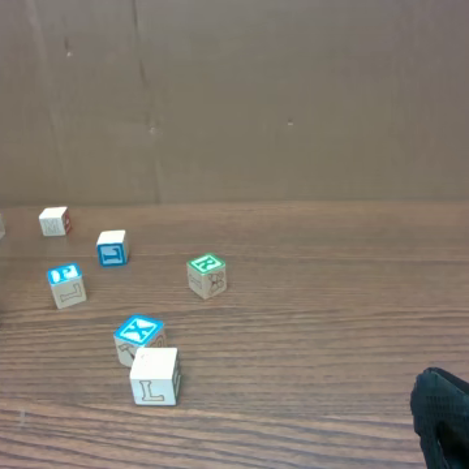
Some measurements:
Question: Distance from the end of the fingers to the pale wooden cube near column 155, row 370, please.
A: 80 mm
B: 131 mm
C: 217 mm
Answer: C

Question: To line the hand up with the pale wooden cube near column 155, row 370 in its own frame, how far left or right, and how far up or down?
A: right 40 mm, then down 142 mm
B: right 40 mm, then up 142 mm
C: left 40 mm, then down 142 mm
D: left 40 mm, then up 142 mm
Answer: C

